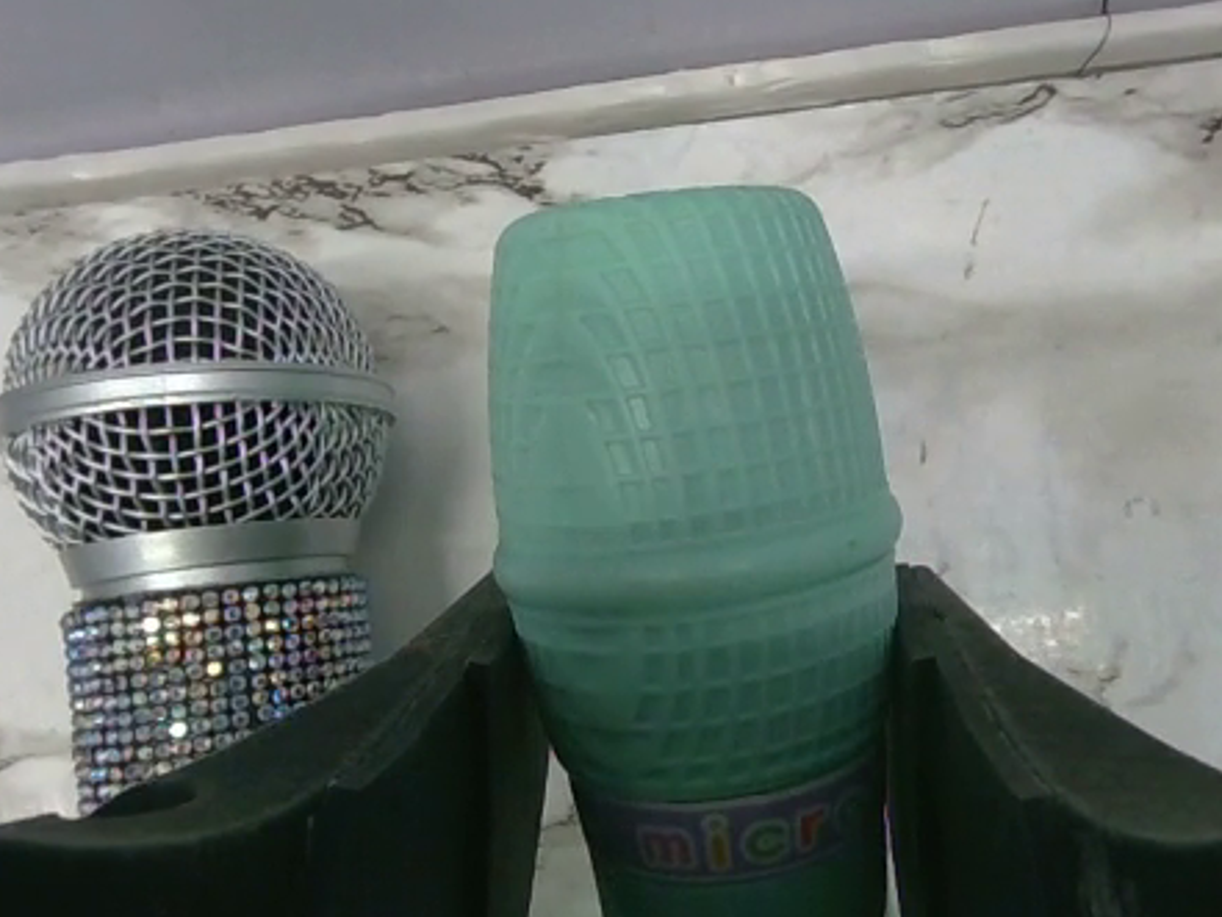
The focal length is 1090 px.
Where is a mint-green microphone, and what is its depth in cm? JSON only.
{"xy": [696, 511], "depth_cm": 8.8}
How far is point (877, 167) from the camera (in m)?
0.190
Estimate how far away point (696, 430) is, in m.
0.089
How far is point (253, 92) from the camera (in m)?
0.186
